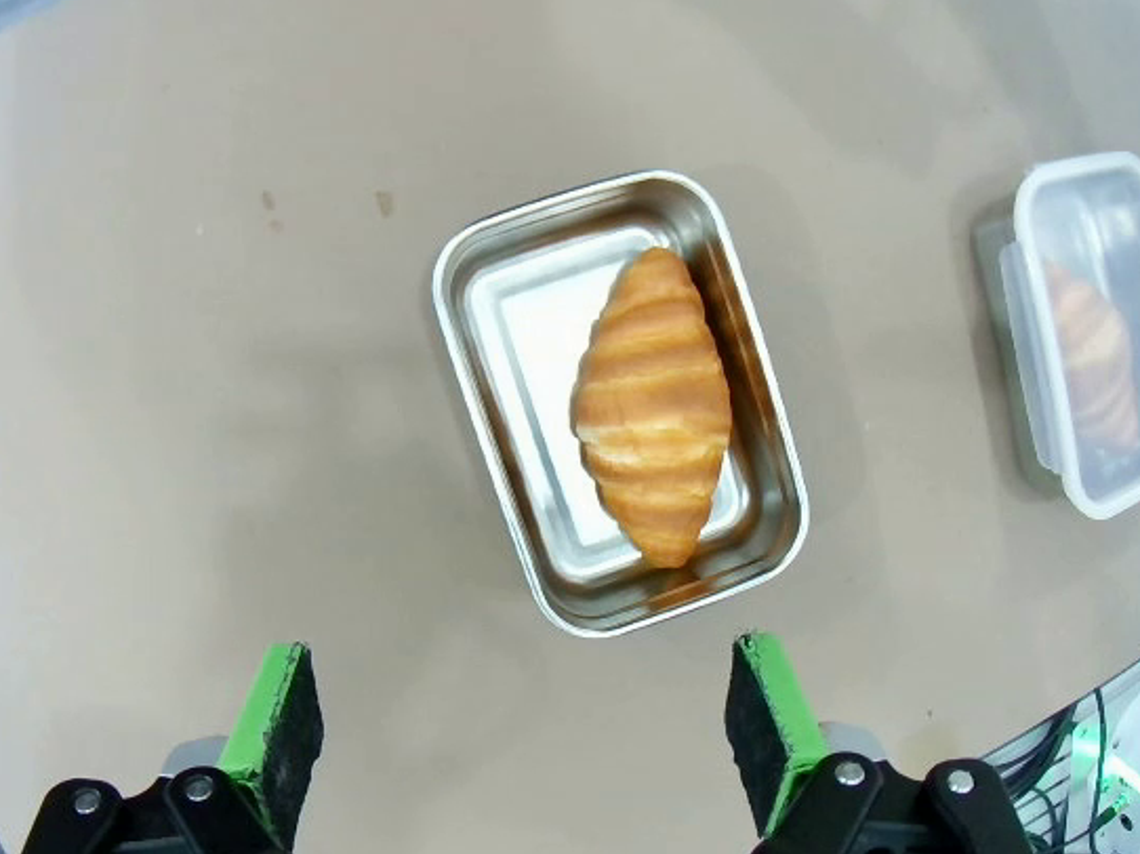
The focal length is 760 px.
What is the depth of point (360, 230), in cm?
35.3
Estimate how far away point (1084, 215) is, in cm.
35.5
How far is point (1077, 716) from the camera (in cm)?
53.2
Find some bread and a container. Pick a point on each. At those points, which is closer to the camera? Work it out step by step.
Bread: pixel (650, 396), depth ~ 32.2 cm
Container: pixel (524, 278), depth ~ 35.6 cm
Compare the depths: 32.2 < 35.6
Closer: bread
